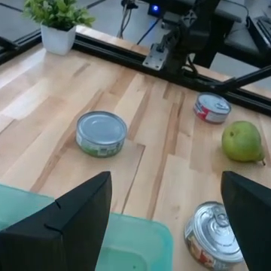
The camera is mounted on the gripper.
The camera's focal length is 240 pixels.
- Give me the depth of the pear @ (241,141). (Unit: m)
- 0.456 metres.
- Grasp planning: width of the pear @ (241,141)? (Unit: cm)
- 7.3 centimetres.
